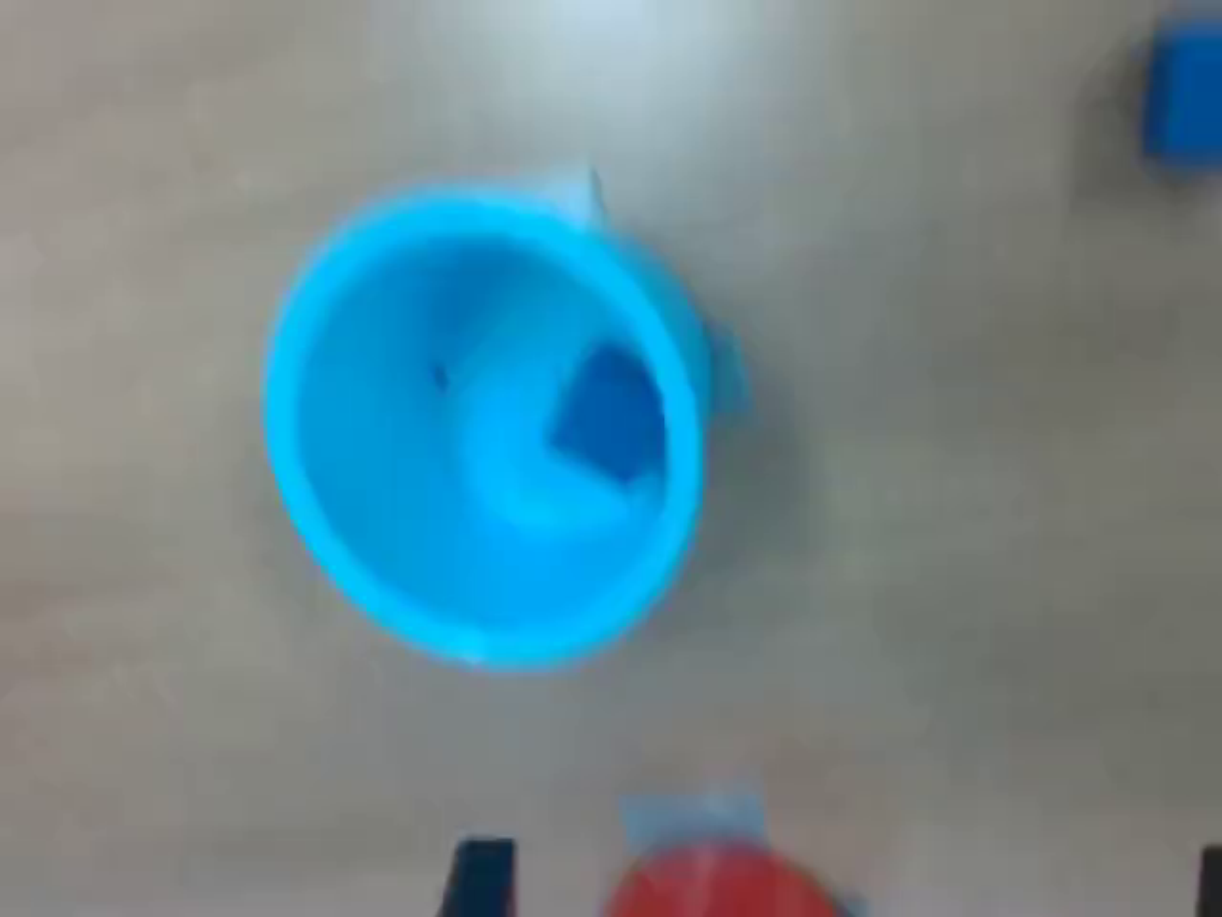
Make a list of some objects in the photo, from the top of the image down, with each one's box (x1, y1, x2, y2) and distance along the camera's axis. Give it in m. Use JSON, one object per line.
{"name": "blue cube", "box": [1144, 19, 1222, 168], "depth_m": 0.248}
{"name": "light blue cup", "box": [263, 195, 712, 669], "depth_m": 0.327}

